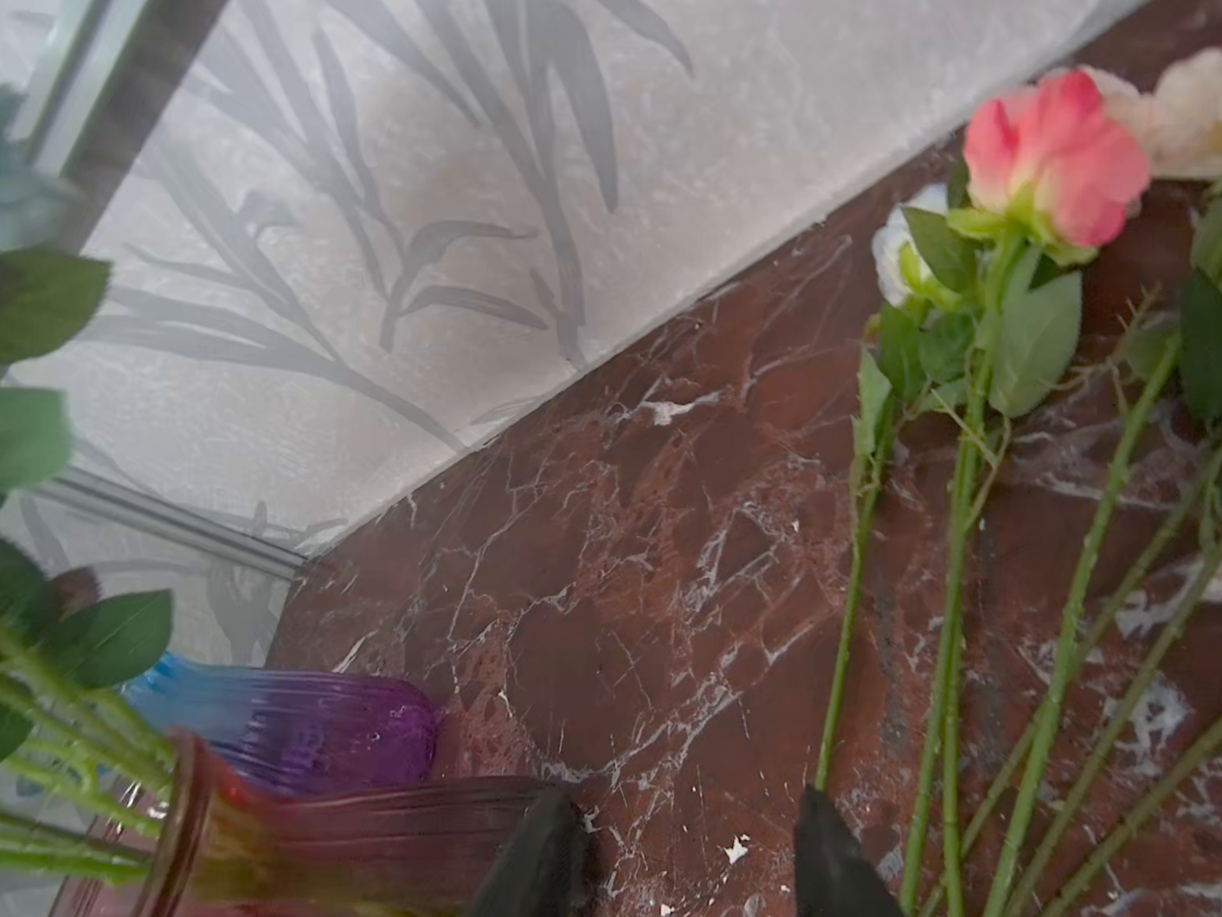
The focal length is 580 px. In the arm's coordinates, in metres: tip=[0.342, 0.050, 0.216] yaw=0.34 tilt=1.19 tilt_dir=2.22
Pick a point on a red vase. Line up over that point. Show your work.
Red vase: at (323, 893)
Spot straight below the gripper: (995, 886)
Gap right in the picture ≈ -0.229 m
Gap up in the picture ≈ -0.004 m
Picture right, in the arm's axes = (cos(yaw), sin(yaw)) = (cos(0.34), sin(0.34)) = (0.943, 0.333)
Picture up, in the arm's axes = (-sin(yaw), cos(yaw)) = (-0.333, 0.943)
Move = gap right · picture right + gap up · picture up = -0.229 · (0.943, 0.333) + (-0.004) · (-0.333, 0.943) = (-0.215, -0.080) m
New position = tip + move = (0.342, 0.050) + (-0.215, -0.080) = (0.127, -0.030) m
Distance to move = √((-0.215)² + (-0.080)²) = 0.229 m
Lined up already (within 0.02 m)? 0.229 ≥ 0.02, so no
